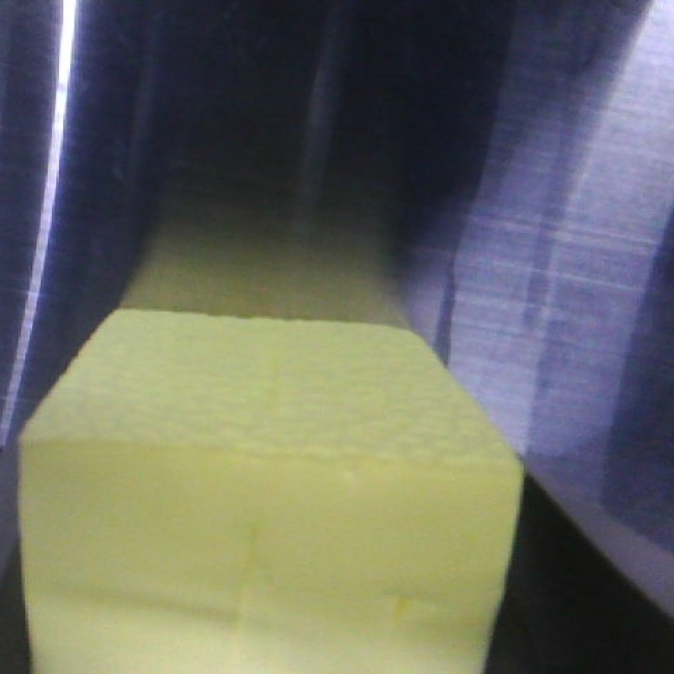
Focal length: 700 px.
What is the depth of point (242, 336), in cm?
11.4
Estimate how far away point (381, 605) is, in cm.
7.5
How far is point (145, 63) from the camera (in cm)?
12.8
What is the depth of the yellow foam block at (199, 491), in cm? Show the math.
True size: about 5.1 cm
Edges: (21, 491), (518, 491)
Apparent size = 518 - 21 = 497 px
Depth = focal length * true size / apparent size = 700 * 5.1 / 497 = 7.2 cm
